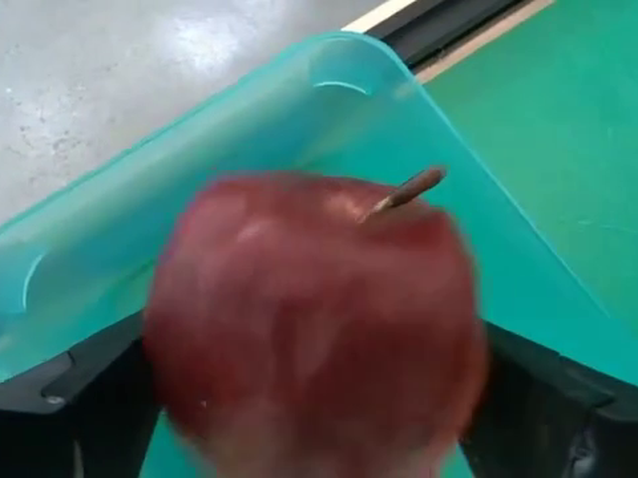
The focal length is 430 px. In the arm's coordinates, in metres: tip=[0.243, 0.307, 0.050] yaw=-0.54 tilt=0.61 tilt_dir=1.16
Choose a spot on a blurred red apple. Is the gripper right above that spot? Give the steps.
Blurred red apple: pixel (319, 325)
Spot straight below the gripper: (302, 318)
Gap right in the picture ≈ 0.003 m
Gap up in the picture ≈ -0.004 m
Picture right, in the arm's axes = (cos(yaw), sin(yaw)) = (cos(-0.54), sin(-0.54)) = (0.858, -0.514)
Picture up, in the arm's axes = (-sin(yaw), cos(yaw)) = (0.514, 0.858)
Move = gap right · picture right + gap up · picture up = 0.003 · (0.858, -0.514) + (-0.004) · (0.514, 0.858) = (0.001, -0.005) m
New position = tip + move = (0.243, 0.307) + (0.001, -0.005) = (0.244, 0.302) m
Distance to move = √(0.001² + (-0.005)²) = 0.005 m
Lined up (within 0.02 m)? 0.005 < 0.02, so yes
